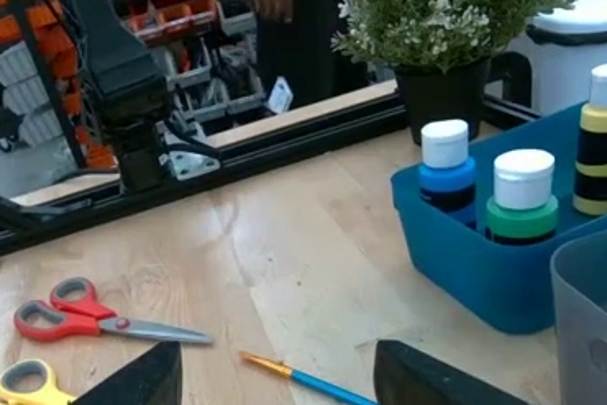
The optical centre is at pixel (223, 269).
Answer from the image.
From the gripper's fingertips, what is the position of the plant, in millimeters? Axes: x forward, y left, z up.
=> (315, -154, 220)
